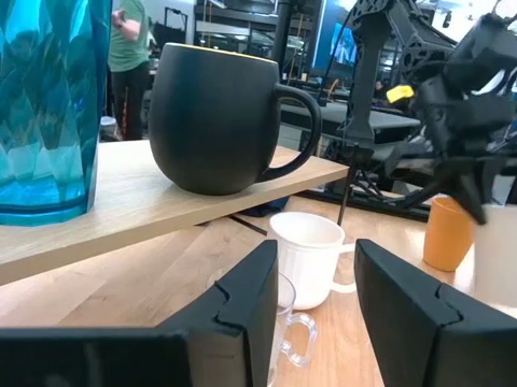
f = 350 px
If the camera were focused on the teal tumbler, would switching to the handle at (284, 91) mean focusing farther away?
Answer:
yes
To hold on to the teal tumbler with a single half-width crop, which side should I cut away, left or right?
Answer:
right
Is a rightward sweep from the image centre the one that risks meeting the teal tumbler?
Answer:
no
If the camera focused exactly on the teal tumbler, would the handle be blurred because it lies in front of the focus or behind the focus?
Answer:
behind the focus
